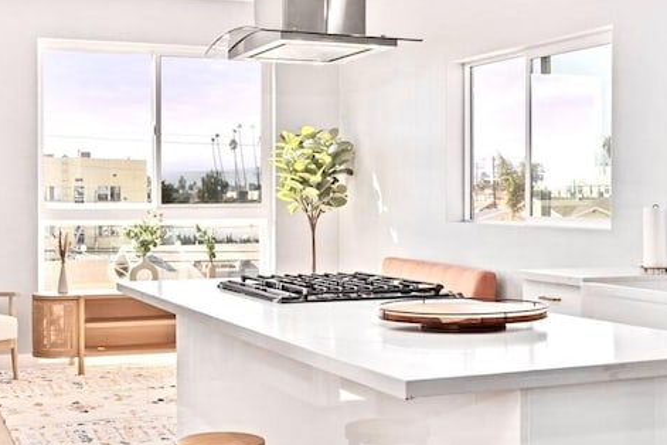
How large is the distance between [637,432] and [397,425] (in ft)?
1.97

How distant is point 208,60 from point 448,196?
2599 millimetres

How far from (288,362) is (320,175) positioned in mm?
4840

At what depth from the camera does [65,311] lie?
779 cm

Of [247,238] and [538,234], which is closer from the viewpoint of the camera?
[538,234]

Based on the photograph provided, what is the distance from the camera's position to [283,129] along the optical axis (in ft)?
28.9

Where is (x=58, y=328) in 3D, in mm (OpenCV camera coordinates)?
(-1947, 748, 7775)

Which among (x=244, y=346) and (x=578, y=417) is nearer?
(x=578, y=417)

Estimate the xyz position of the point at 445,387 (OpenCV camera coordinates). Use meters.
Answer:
(0.22, 0.33, 2.15)

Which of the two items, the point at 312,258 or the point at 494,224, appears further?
the point at 312,258

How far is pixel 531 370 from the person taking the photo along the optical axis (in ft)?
7.29

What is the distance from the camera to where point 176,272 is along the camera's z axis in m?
8.63

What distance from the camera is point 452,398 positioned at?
8.13 feet

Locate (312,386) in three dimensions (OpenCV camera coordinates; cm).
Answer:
(-6, 48, 319)

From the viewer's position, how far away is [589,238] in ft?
18.7

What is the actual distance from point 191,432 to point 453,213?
3287mm

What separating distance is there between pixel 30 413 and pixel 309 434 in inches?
141

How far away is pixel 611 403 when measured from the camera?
2.37 metres

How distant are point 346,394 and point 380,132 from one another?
5350 mm

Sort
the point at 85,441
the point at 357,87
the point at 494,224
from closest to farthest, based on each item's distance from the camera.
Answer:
the point at 85,441 → the point at 494,224 → the point at 357,87

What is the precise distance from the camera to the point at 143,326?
8153mm

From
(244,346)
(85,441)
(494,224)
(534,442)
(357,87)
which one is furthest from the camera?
(357,87)

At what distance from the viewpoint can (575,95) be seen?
20.0ft
